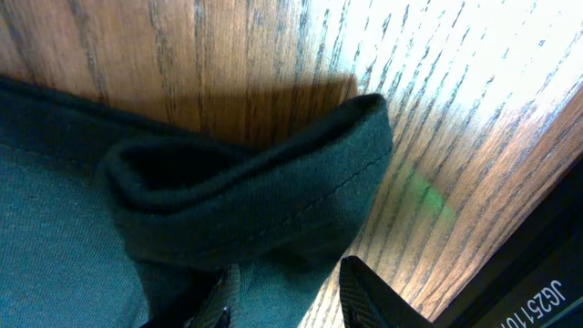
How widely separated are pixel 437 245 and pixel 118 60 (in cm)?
11.8

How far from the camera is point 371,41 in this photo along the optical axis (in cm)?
6.3

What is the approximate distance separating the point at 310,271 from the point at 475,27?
85mm

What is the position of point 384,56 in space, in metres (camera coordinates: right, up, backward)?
(0.021, 0.023, -0.065)

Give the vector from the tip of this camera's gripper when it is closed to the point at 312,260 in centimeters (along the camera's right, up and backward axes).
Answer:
(0.8, 0.2, -0.5)

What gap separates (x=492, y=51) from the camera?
0.068 metres

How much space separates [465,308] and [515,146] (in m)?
0.068

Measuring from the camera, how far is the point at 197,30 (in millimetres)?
57

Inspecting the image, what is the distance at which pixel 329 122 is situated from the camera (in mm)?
68

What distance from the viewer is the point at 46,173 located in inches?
2.66

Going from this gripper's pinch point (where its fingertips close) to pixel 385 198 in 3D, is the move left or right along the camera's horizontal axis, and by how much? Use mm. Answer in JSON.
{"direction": "right", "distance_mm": 31}

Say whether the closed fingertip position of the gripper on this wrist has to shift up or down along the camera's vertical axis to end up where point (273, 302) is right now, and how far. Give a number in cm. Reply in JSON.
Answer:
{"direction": "down", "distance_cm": 1.8}

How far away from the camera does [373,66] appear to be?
6.6 centimetres

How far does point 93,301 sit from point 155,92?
0.275ft

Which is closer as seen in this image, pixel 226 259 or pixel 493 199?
pixel 226 259

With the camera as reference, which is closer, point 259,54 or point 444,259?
point 259,54

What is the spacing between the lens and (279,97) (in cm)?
6.7

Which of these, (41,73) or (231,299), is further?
(231,299)

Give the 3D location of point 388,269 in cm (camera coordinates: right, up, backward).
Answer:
(4.0, -4.3, -11.8)

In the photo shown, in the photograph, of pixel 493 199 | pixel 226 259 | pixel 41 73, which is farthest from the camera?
pixel 493 199

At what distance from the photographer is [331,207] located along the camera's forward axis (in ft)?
0.253

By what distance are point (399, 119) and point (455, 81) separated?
1.6cm

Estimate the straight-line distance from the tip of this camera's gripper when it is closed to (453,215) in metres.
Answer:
0.061

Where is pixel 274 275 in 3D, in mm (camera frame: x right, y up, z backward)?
(-5, -39, -101)

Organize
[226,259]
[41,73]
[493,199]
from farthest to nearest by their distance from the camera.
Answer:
[493,199]
[226,259]
[41,73]

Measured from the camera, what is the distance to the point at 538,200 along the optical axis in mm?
94

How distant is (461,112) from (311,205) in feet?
0.153
